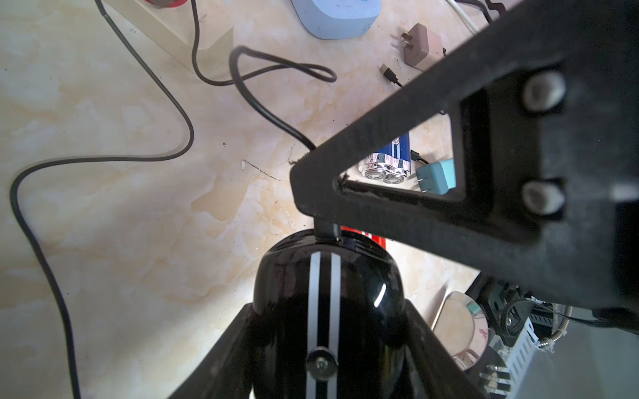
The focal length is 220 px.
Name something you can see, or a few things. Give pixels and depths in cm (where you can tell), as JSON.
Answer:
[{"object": "black electric shaver", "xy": [328, 276], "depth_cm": 7.2}, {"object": "thin black cable", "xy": [263, 110]}]

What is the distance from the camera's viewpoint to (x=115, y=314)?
13.6 cm

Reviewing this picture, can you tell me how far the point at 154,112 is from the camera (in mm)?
164

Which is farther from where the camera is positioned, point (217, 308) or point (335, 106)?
point (335, 106)

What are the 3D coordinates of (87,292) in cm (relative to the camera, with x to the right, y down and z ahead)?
(-14.0, 5.6, 13.3)

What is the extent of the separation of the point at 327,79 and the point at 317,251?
0.211 meters

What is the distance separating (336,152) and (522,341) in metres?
0.370

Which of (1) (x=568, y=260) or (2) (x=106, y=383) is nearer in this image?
(1) (x=568, y=260)

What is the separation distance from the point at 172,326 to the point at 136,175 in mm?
98

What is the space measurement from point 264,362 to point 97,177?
157mm

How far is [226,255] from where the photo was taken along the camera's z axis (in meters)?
0.168

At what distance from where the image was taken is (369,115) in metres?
0.061

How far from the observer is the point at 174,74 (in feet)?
0.572

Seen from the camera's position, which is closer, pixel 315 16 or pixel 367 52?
pixel 315 16

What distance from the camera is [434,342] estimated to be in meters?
0.065

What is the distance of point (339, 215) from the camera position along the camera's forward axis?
7.0 centimetres

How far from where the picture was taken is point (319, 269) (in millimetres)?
73

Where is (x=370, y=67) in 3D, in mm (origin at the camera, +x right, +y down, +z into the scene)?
(60, -142, 271)
